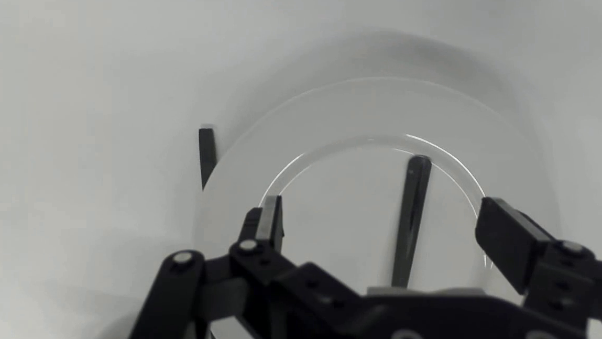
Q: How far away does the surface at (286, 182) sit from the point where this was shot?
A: About 26.2 centimetres from the camera.
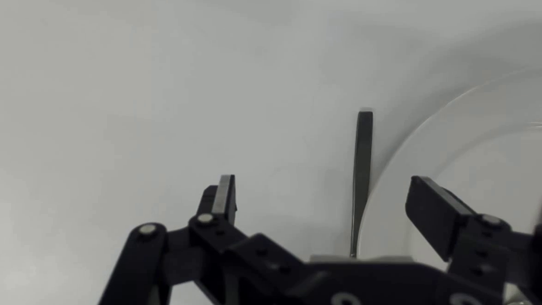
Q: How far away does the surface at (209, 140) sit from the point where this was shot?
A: About 23.3 centimetres from the camera.
